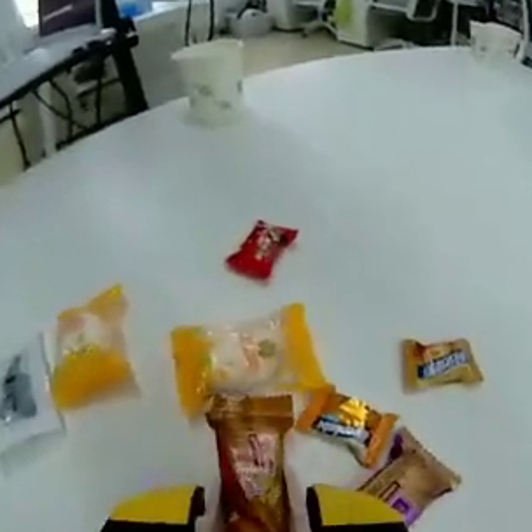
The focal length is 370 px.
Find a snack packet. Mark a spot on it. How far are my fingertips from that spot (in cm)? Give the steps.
Where the fingertips would meet: at (287, 466), depth ≈ 12.8 cm
Snack packet: at (263, 354), depth ≈ 17.5 cm
Forward = object depth - fingertip depth = 17.5 - 12.8 = 4.7 cm
Right of the fingertips ≈ -0.8 cm
Down from the fingertips ≈ -3.7 cm
Total distance = √(forward² + right² + down²) = √(4.7² + (-0.8)² + (-3.7)²) = 6.0 cm
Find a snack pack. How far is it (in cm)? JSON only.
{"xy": [252, 424], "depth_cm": 14.1}
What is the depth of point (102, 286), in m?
0.24
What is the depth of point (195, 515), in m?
0.09
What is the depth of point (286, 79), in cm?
42.8
